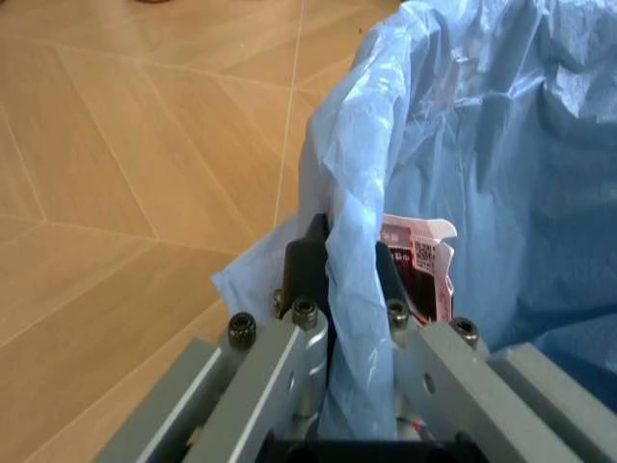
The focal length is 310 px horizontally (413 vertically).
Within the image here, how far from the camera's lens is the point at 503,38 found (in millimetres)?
153

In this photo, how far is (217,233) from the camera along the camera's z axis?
0.576m

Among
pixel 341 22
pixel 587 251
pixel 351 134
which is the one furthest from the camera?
pixel 341 22

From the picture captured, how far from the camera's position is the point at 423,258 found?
0.164 metres

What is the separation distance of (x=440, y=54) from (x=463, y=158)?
52mm

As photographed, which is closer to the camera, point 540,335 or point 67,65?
point 540,335

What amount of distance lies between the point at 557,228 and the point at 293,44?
83.9cm

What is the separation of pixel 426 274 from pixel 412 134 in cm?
5.9

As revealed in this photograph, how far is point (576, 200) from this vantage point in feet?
0.568

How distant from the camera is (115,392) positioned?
1.441ft

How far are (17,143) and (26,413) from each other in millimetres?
424

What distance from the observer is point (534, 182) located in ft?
0.590

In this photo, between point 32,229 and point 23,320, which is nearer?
point 23,320

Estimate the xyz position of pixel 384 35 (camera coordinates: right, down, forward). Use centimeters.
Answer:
(3.2, -6.3, 13.3)

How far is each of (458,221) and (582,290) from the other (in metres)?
0.075

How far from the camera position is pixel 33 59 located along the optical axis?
73.2cm

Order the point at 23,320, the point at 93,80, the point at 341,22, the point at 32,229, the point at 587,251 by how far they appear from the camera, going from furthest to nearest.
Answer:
the point at 341,22
the point at 93,80
the point at 32,229
the point at 23,320
the point at 587,251

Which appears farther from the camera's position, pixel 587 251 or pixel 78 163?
pixel 78 163

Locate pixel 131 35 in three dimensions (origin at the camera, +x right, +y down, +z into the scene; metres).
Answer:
(-0.468, -0.395, 0.820)

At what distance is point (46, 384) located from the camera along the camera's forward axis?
0.433 meters

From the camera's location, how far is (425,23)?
0.140 m

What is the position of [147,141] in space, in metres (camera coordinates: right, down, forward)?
(-0.340, -0.147, 0.659)

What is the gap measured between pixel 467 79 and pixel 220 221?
496mm
